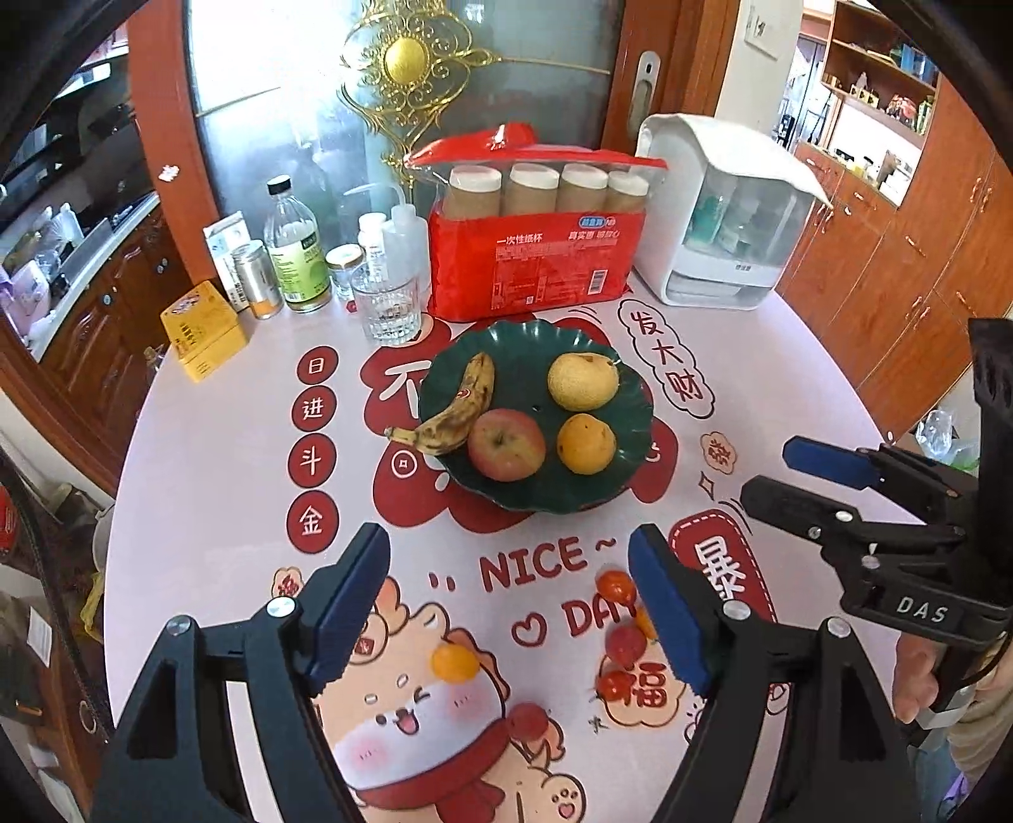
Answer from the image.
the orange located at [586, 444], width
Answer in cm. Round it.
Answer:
about 5 centimeters
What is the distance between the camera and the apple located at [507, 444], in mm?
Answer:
about 319 millimeters
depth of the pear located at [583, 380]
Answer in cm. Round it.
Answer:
about 37 centimeters
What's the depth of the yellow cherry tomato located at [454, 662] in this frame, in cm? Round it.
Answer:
about 25 centimeters
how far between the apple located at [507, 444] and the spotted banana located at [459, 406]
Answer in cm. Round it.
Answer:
about 6 centimeters
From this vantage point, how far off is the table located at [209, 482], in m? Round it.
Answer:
about 0.33 meters
